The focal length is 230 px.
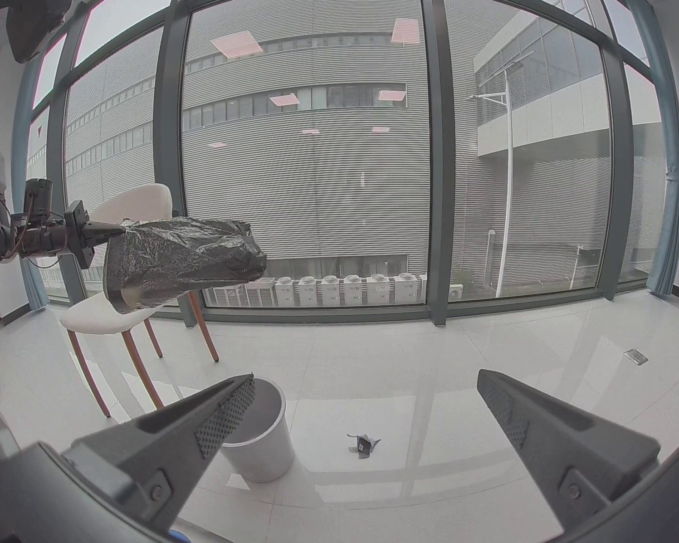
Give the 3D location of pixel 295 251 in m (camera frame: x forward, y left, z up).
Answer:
(1.256, 0.235, 0.108)

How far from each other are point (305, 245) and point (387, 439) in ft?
3.136

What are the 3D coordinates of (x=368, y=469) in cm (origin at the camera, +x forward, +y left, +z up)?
(52.1, -6.5, -53.5)

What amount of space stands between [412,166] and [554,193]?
0.905 metres

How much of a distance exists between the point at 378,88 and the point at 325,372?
1.337m

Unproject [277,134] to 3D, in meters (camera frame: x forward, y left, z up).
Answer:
(1.074, 0.325, 0.683)

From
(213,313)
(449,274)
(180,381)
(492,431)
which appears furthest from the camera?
(213,313)

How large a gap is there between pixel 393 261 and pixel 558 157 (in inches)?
47.08

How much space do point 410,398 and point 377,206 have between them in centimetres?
87.6

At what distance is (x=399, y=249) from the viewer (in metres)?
1.208

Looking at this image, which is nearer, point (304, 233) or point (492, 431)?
point (492, 431)

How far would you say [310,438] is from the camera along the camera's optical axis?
2.085 ft

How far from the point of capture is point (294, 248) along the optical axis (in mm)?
1253

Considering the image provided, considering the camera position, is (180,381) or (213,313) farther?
(213,313)

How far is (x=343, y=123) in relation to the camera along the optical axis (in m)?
1.037

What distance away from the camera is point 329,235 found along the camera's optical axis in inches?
47.91

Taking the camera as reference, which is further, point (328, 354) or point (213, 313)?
point (213, 313)

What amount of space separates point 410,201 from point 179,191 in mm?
1258

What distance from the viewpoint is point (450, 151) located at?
88.4 centimetres

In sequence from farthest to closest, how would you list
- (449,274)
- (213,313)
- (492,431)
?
(213,313) → (449,274) → (492,431)

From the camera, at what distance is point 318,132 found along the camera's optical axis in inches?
41.69

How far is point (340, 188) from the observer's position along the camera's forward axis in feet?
3.733

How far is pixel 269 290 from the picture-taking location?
1342 mm
